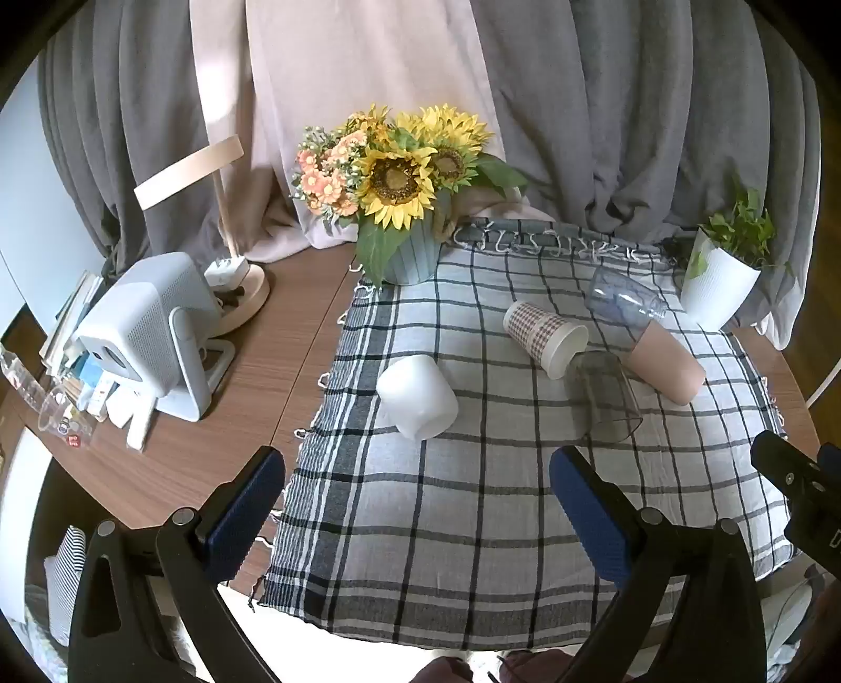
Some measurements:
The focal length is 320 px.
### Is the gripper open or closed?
It is open.

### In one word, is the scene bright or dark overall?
Bright

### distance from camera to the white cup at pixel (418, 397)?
about 30.2 centimeters

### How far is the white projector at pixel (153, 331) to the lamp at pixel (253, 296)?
about 22.9 centimeters

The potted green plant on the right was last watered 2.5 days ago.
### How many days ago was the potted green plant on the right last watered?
It was last watered 2.5 days ago.

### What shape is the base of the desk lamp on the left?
The base of the lamp is round, like a disc.

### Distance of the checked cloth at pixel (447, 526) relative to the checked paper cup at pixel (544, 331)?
about 23.2 centimeters

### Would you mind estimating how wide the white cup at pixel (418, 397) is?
about 6.5 centimeters

